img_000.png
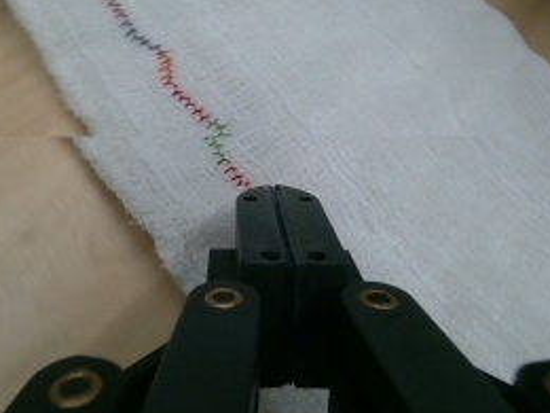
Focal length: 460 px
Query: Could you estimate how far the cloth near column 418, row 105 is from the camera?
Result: 0.168 m.
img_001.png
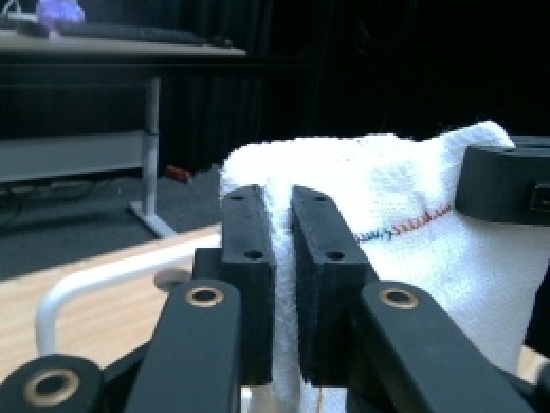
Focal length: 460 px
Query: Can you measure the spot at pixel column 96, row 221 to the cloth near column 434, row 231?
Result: 1.875 m.
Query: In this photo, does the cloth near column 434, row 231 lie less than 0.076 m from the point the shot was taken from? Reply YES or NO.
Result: NO.
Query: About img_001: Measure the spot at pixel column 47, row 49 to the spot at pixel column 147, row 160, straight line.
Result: 0.853 m.
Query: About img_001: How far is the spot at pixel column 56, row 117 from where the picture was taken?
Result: 1.844 m.
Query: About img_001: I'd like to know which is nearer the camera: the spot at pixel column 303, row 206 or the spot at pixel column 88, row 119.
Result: The spot at pixel column 303, row 206.
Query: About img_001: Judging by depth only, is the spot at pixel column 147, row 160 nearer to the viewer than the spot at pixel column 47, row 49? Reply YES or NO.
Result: NO.
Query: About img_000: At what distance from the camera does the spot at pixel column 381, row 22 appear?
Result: 0.191 m.
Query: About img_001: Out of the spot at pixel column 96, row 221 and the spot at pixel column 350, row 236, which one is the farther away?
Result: The spot at pixel column 96, row 221.
